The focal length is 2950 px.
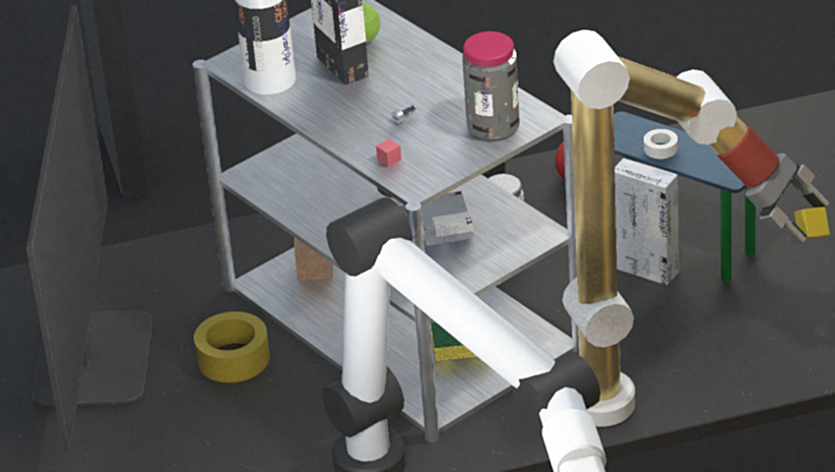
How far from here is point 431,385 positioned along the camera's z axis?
167.81 inches

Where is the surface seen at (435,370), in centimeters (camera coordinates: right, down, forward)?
(2.7, 20.3, 444.2)

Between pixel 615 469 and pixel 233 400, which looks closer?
pixel 233 400

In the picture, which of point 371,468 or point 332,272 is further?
point 332,272

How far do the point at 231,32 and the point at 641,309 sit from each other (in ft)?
7.092

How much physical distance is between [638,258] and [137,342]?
2.582 feet

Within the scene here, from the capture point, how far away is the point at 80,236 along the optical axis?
4.424 meters

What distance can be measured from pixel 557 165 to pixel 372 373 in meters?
0.771

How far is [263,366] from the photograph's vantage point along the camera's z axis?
4482mm

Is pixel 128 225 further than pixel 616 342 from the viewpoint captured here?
Yes

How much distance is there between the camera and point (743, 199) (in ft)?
15.574

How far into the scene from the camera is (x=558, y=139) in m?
6.090

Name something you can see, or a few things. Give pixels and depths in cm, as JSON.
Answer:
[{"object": "block", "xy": [812, 222], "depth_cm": 430.1}, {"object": "box", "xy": [647, 221], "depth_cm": 452.9}]

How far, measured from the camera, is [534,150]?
6.062 metres

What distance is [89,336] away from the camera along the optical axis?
4527mm

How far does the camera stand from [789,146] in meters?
4.854

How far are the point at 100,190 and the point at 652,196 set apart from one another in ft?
2.859

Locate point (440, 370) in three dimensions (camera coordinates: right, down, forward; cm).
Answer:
(3.5, 20.2, 444.2)
